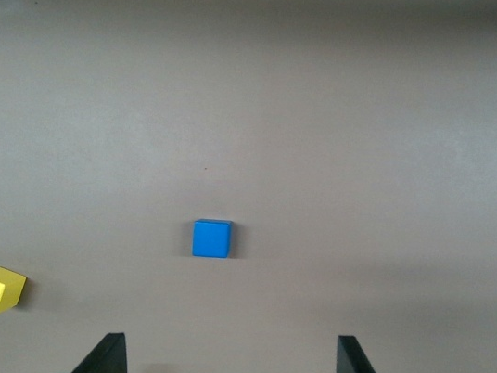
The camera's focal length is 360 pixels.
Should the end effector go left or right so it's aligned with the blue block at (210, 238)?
left
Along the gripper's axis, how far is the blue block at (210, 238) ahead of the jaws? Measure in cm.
Close to 34.4cm.
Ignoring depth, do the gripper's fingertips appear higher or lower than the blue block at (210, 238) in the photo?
In the photo, the gripper's fingertips appear lower than the blue block at (210, 238).
